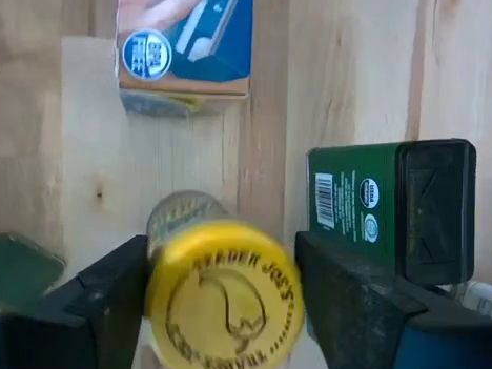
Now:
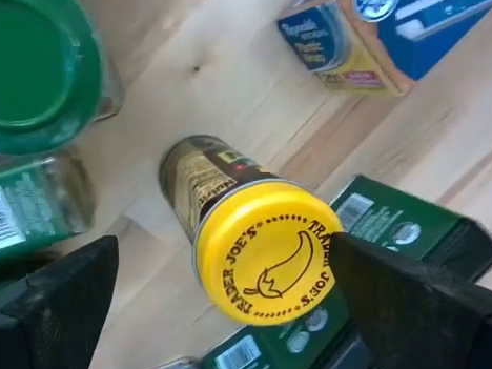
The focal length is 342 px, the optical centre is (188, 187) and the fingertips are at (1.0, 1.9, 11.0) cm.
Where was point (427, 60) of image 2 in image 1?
[241, 54]
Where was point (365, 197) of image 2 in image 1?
[323, 173]
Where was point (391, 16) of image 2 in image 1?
[175, 55]
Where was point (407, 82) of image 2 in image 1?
[241, 83]
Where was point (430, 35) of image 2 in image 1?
[221, 37]
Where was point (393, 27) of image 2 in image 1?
[186, 60]
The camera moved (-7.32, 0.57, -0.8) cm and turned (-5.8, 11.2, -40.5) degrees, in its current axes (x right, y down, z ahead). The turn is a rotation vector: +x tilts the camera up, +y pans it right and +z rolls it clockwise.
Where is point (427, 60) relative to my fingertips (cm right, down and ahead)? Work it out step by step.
Match in image 1: (241, 54)
Lens distortion: small
With the camera's turn undone = (241, 54) rotated by (5.8, -11.2, 40.5) degrees = (265, 66)
Disparity in x = 265 - 427 = -162 px
Pixels from centre = 265 - 188 = 77 px
Depth = (focal length * move right - pixels from centre * move ahead) / disparity = (342 * (-7.32) - 77 * (-0.8)) / (-162) = (-2503.44 - (-61.6)) / (-162) = -2441.84 / (-162) = 15.1 cm
Right of the camera ≈ 10.7 cm
Down from the camera ≈ -5.7 cm
Offset = (right, down, depth) - fingertips = (10.7, -5.7, 15.1) - (1.0, 1.9, 11.0) = (9.7, -7.6, 4.1) cm
Between the fingers? no
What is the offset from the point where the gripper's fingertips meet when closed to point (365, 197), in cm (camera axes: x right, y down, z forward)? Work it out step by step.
Match in image 1: (323, 173)
Lens distortion: small
With the camera's turn undone = (323, 173) rotated by (5.8, -11.2, 40.5) degrees = (245, 207)
Disparity in x = 245 - 365 = -120 px
Pixels from centre = 245 - 188 = 57 px
Depth = (focal length * move right - pixels from centre * move ahead) / disparity = (342 * (-7.32) - 57 * (-0.8)) / (-120) = (-2503.44 - (-45.6)) / (-120) = -2457.84 / (-120) = 20.5 cm
Right of the camera = (x - centre x) * depth / focal length = (365 - 188) * 20.5 / 342 = 10.6 cm
Down from the camera = (y - centre y) * depth / focal length = (197 - 187) * 20.5 / 342 = 0.6 cm
Offset = (right, down, depth) - fingertips = (10.6, 0.6, 20.5) - (1.0, 1.9, 11.0) = (9.6, -1.3, 9.5) cm
Between the fingers? no
